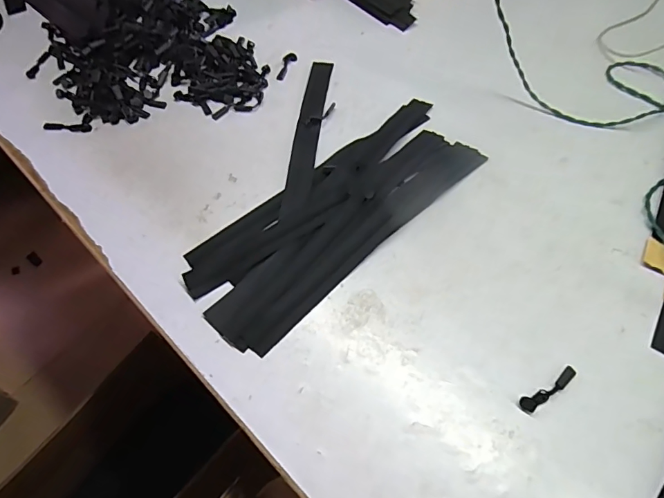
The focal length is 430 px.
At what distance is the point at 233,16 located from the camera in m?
0.691

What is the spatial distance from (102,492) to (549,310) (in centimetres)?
92.7

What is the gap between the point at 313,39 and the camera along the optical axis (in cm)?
65.6

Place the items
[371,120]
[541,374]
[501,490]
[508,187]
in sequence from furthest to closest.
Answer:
[371,120] → [508,187] → [541,374] → [501,490]

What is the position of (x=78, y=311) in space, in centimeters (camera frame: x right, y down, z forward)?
(-75.2, 18.6, 129.0)

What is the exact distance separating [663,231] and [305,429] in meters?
0.420

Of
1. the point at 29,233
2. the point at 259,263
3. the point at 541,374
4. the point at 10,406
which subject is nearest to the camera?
the point at 541,374

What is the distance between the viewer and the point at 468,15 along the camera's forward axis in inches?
26.62

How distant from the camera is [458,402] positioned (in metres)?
0.378

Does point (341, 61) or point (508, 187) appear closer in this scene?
point (508, 187)

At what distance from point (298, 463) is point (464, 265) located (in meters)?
0.251

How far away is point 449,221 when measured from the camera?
0.483 metres

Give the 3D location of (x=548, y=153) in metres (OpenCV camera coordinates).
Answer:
(0.265, -0.116, 0.532)

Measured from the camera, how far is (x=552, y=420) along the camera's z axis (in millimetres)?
369

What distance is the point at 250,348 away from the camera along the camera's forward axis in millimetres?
407

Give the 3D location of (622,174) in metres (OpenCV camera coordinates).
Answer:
(0.339, -0.087, 0.509)

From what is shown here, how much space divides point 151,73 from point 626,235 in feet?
2.083

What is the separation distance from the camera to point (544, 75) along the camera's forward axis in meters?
0.609

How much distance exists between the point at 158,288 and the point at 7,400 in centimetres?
98.8

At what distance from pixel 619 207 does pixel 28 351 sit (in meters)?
1.452

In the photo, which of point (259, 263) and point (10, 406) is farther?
point (10, 406)

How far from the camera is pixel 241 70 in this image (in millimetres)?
616

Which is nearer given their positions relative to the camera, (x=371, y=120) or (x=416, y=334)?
(x=416, y=334)
